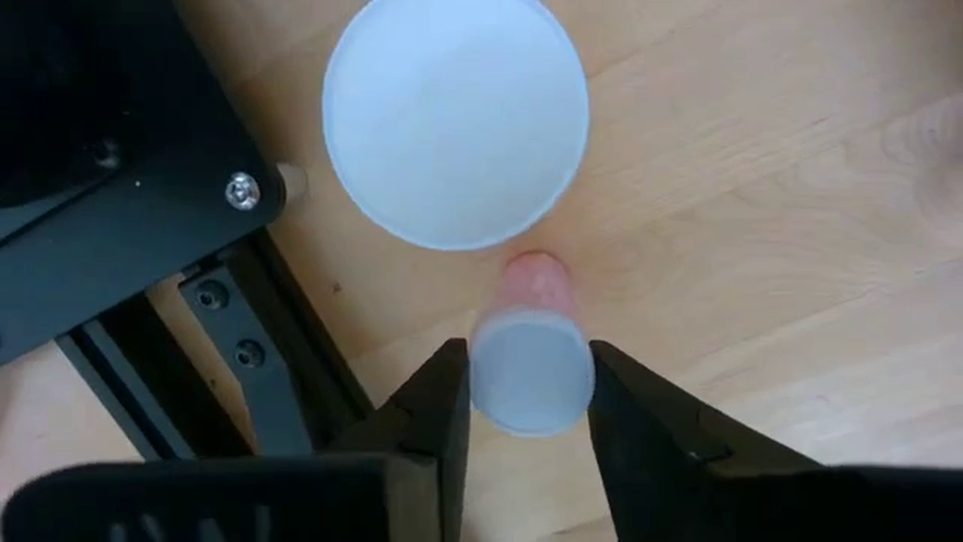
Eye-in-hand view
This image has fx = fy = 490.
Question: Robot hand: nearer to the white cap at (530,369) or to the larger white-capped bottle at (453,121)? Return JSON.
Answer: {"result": "white cap"}

